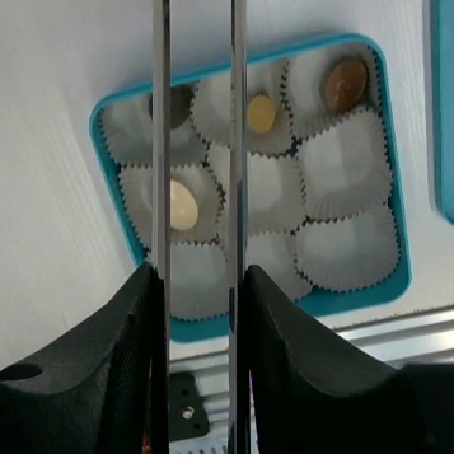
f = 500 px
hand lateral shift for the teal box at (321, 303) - right by 87 millimeters
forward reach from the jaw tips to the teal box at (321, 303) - 107 millimeters
